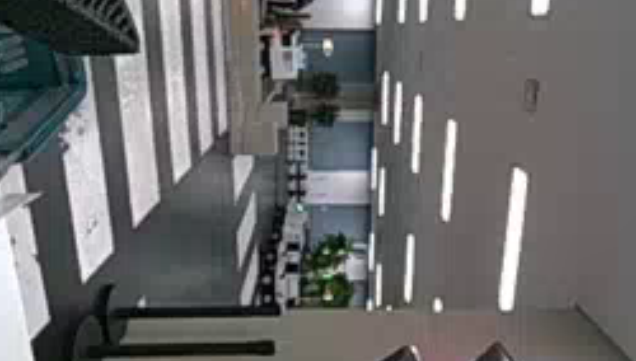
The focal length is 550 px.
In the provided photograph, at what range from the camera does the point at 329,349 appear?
2877 mm

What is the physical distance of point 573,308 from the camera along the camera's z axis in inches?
129.37

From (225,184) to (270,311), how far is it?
11.570ft

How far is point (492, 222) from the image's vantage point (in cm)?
500.8

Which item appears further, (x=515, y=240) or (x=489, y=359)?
(x=515, y=240)

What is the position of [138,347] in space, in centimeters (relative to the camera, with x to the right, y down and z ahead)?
(-81.6, 76.3, 251.2)

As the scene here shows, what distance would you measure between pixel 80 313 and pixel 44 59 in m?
2.366

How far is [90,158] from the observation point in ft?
8.822

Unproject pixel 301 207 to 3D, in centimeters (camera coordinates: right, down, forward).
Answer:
(-39.1, 66.9, 1359.9)

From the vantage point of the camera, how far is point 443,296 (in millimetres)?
6835

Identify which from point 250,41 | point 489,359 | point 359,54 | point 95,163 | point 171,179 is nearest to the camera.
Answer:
point 489,359

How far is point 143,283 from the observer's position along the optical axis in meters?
3.457

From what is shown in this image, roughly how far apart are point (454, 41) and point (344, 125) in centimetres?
756.6

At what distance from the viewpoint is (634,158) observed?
272.8cm

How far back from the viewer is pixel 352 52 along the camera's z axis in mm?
13700

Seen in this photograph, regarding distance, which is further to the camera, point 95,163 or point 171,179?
point 171,179

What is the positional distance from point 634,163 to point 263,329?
215.9 centimetres

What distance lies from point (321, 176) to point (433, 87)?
6.862 meters

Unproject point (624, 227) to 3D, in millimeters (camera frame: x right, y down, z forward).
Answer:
(1605, 246, 2795)

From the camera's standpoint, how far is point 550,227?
3.729 m

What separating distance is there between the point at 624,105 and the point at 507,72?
6.309 ft

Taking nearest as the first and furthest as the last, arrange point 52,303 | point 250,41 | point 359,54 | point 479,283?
point 52,303 → point 479,283 → point 250,41 → point 359,54

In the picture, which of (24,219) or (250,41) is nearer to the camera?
(24,219)
